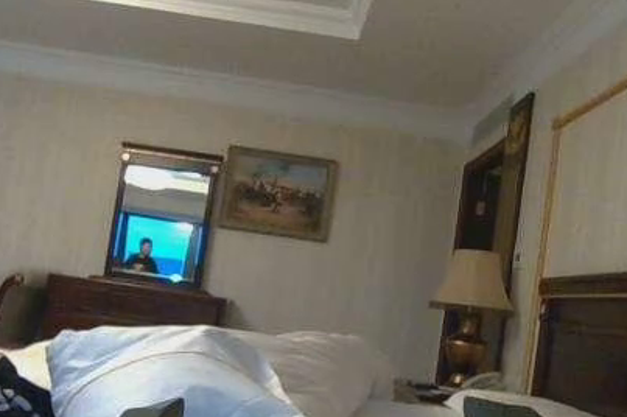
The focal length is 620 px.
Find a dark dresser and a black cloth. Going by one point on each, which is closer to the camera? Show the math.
Dark dresser: pixel (80, 301), depth: about 387.7 cm
Black cloth: pixel (7, 413), depth: about 106.8 cm
Depths: 106.8 < 387.7
Closer to the camera: black cloth
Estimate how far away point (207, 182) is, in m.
4.377
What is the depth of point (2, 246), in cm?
433.9
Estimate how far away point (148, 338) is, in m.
1.070
